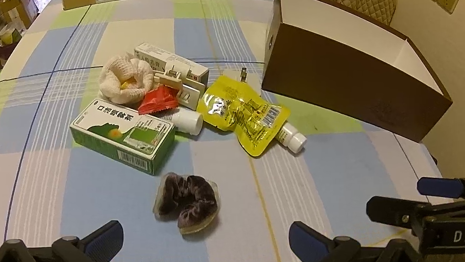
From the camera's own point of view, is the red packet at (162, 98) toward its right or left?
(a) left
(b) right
a
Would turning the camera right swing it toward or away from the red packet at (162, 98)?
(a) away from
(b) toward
a
